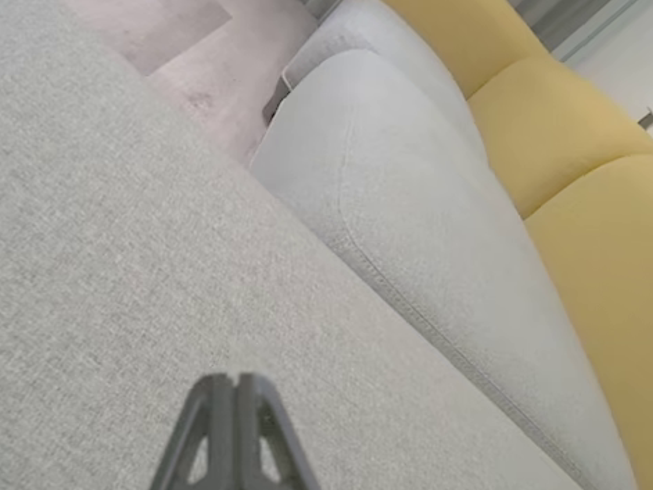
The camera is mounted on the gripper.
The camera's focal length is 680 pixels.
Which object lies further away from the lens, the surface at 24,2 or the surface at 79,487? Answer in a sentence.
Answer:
Of the surface at 24,2 and the surface at 79,487, the more distant from the viewpoint is the surface at 24,2.
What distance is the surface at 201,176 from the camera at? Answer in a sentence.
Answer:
The camera sees the surface at 201,176 at a depth of 360 millimetres.
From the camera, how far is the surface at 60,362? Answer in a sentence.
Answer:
The range from the camera to the surface at 60,362 is 192 millimetres.
